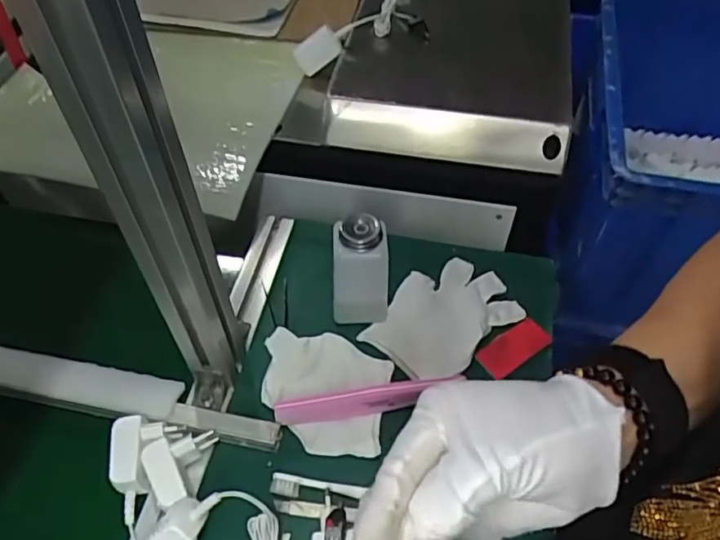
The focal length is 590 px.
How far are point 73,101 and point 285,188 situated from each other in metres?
0.486

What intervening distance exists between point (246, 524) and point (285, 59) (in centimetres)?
57.0

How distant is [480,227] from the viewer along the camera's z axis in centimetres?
78.0

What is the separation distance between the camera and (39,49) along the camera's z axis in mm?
277

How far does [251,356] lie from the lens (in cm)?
58.6

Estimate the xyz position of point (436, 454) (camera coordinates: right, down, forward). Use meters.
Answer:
(0.033, 0.079, 0.252)

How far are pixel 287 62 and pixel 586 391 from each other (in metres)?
0.635

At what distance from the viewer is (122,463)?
480mm

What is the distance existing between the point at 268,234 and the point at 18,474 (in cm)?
34.5

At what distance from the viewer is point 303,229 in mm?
651

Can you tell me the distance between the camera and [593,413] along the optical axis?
25.3cm

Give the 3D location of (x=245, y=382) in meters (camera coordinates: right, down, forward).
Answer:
(-0.113, 0.112, 0.581)

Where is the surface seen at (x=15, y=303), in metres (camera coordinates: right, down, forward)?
(-0.393, 0.039, 0.671)

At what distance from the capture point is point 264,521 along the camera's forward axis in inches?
18.34

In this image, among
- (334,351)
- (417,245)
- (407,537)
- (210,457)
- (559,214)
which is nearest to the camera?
(407,537)

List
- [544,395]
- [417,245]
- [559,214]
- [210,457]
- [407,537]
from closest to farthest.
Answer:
1. [407,537]
2. [544,395]
3. [210,457]
4. [417,245]
5. [559,214]

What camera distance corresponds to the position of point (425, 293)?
2.045 ft

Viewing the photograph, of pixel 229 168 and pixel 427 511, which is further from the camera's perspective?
pixel 229 168

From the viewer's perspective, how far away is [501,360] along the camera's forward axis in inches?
22.70

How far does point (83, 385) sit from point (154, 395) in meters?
0.068

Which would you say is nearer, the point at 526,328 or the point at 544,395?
the point at 544,395

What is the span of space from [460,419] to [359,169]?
50.5 cm
